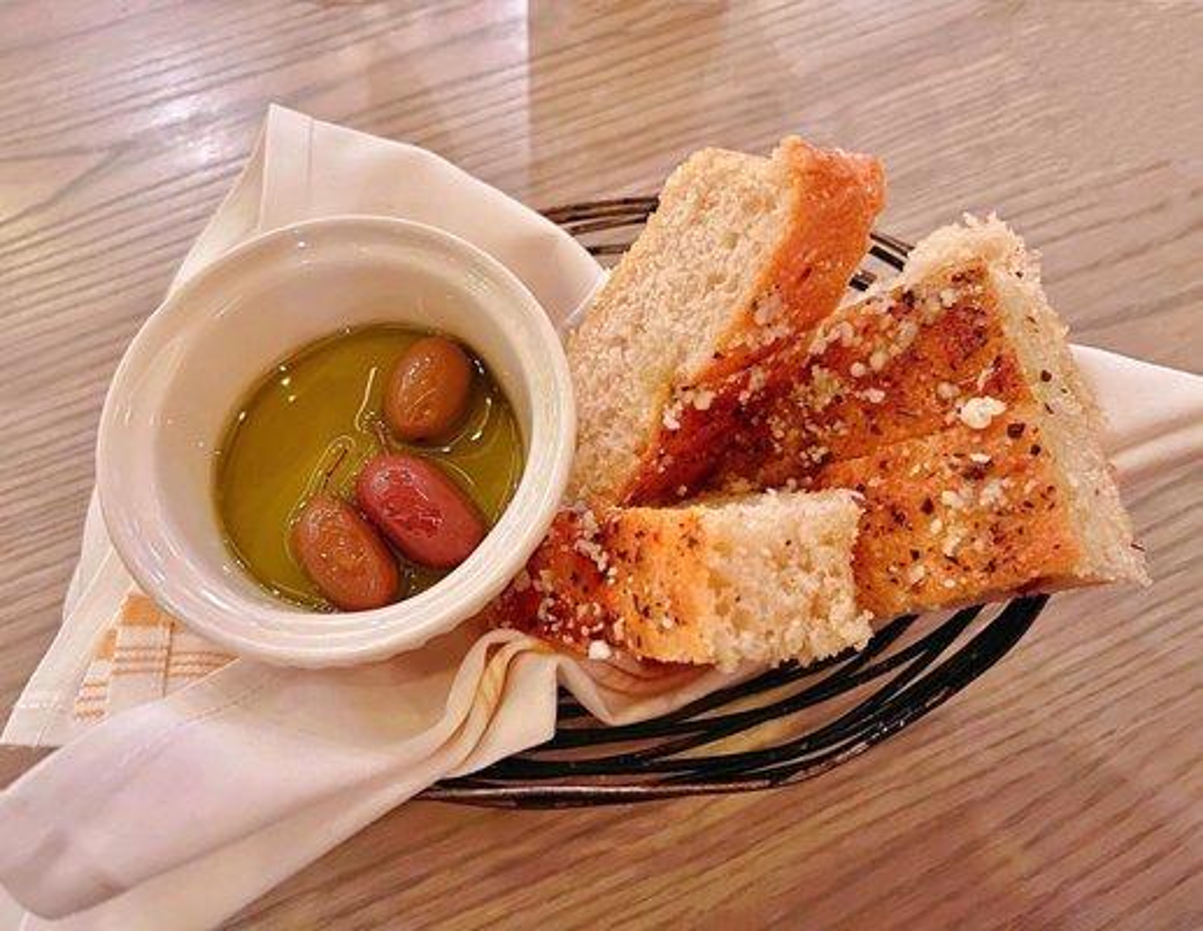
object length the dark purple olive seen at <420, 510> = 2.8 cm
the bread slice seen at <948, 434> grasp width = 7.1 cm
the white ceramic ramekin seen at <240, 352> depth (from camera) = 40.1 cm
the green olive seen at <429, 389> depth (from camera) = 39.4 cm
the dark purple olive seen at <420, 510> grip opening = 1.8 cm
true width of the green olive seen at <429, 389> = 1.8 cm
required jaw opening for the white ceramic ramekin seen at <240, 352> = 9.2 cm
